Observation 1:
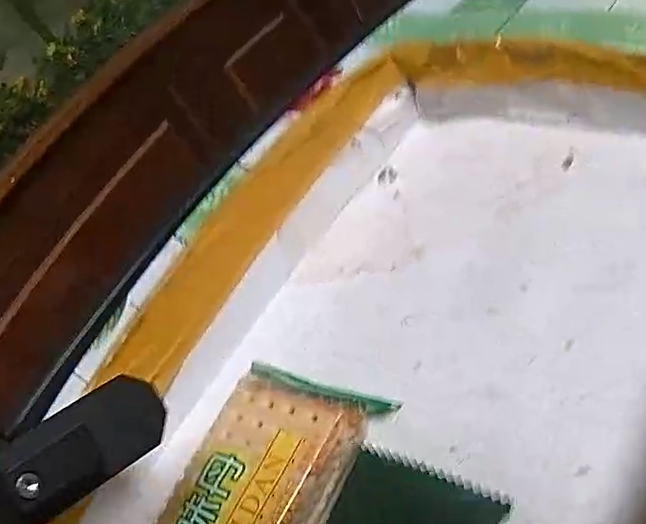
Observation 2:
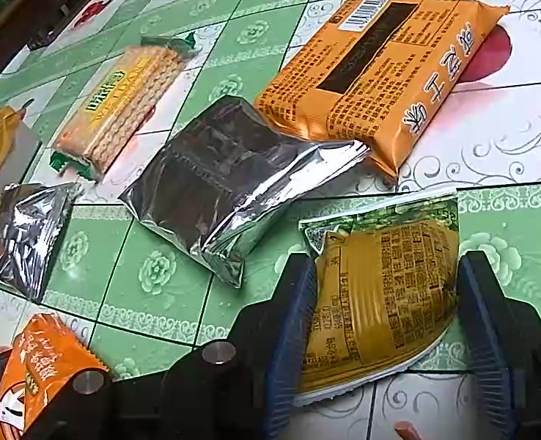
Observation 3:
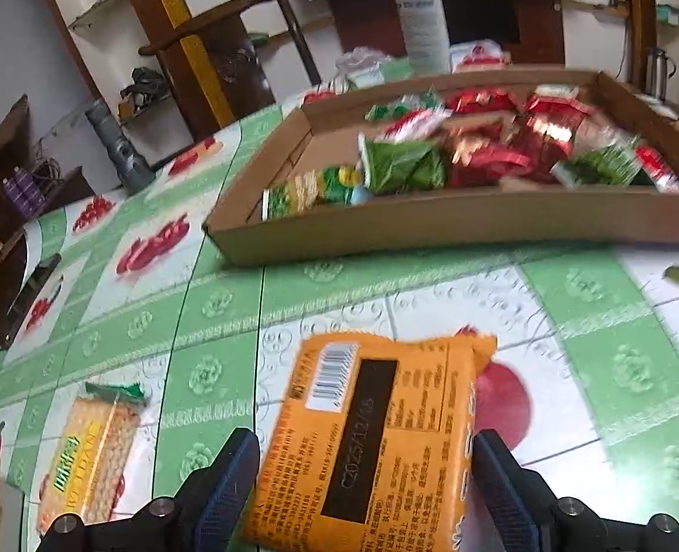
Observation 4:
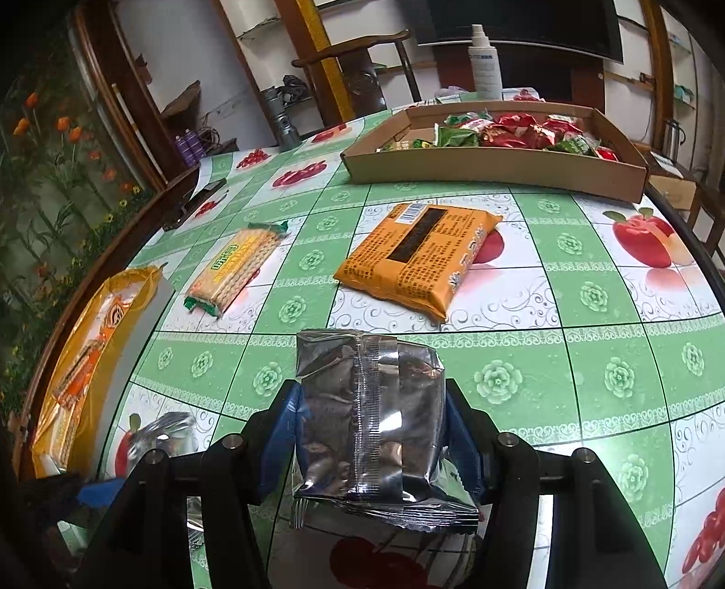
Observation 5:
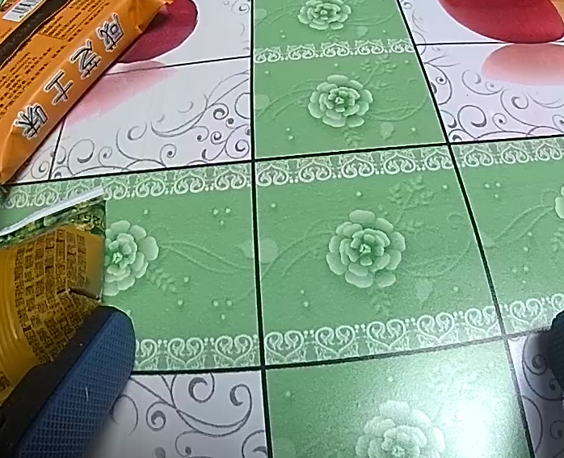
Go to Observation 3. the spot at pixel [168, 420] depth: 16.0 cm.
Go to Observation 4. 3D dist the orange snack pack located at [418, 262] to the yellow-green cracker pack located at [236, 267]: 14.9 cm.
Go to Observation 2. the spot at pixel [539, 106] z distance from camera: 13.8 cm.
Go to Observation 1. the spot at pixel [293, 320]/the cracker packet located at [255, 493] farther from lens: The spot at pixel [293, 320].
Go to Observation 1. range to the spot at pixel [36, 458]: 10.6 cm.
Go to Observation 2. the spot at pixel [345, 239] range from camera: 12.9 cm.
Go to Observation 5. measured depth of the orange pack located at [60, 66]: 14.9 cm.
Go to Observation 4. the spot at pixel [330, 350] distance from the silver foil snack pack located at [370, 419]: 3.7 cm.
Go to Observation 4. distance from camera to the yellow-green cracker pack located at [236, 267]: 21.8 cm.
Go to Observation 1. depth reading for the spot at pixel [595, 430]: 15.3 cm.
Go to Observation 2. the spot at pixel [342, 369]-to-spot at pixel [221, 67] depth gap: 13.8 cm.
